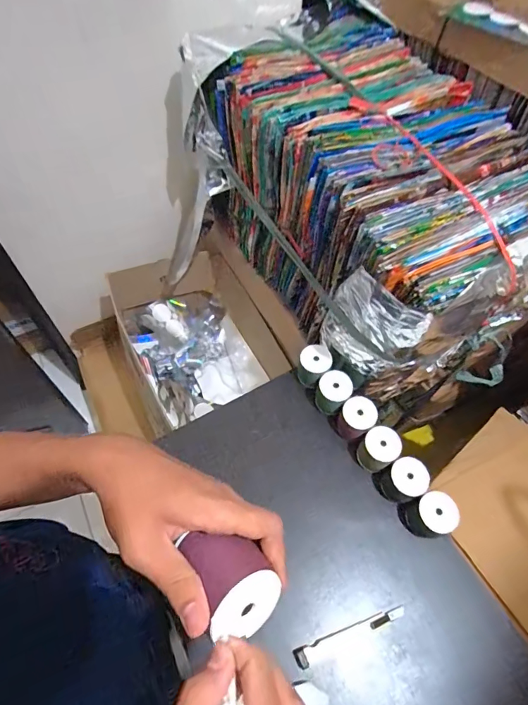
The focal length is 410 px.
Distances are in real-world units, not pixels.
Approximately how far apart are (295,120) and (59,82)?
35.3 cm

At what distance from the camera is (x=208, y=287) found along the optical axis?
1192 mm

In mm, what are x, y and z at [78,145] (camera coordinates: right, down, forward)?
(-350, -394, 765)

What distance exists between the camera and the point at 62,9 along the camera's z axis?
0.419m

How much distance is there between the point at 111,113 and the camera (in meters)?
0.708

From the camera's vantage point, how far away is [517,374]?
4.286ft

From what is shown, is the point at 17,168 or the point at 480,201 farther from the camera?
the point at 17,168

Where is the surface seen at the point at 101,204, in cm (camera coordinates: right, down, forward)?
(-37.7, -35.0, 94.8)

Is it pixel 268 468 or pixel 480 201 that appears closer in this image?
pixel 480 201

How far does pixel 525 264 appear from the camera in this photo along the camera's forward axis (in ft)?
1.756

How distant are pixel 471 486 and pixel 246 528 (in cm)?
69.1

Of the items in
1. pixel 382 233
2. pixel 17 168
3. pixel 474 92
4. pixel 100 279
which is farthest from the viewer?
pixel 100 279

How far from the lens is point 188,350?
40.68 inches

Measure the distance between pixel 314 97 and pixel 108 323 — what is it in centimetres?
89.5

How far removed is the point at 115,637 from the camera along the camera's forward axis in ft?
1.197

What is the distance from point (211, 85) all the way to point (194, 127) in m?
0.128

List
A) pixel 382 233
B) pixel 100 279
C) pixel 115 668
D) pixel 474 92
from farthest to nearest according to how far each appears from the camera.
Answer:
pixel 100 279
pixel 474 92
pixel 382 233
pixel 115 668

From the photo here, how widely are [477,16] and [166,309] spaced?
0.878m

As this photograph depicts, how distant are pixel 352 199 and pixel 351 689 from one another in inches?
24.49

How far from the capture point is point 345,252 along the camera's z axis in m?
0.568

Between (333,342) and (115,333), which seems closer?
(333,342)

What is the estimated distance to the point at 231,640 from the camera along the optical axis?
10.44 inches

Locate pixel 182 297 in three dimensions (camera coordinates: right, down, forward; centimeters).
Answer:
(-24.1, -16.9, 121.2)
